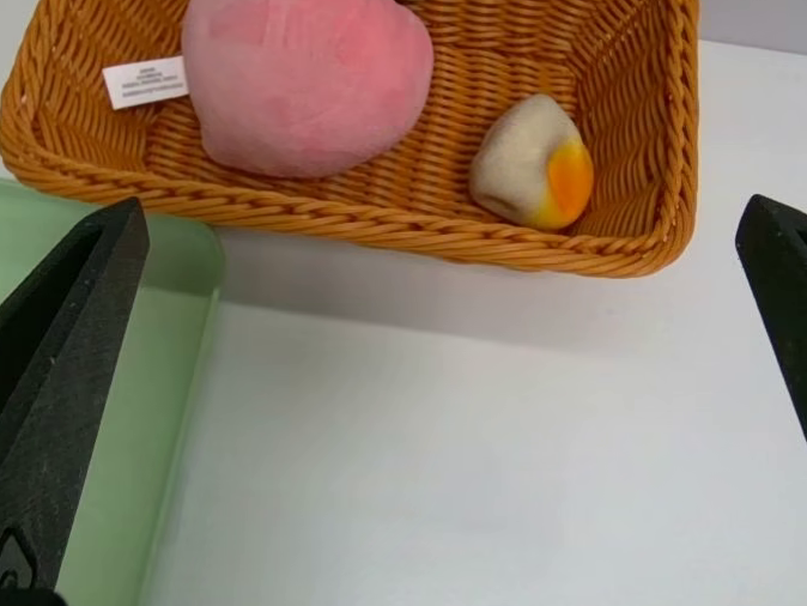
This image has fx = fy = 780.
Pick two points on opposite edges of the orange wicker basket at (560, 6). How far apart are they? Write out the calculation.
Actual size ~ 29.8 cm
Opposite edges: (36, 10), (695, 107)
Size in the image = sqrt((695 - 36)**2 + (107 - 10)**2) = 666 px
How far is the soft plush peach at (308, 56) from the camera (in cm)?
36.5
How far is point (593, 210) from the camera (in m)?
0.381
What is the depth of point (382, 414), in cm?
37.4
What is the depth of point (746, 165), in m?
0.440
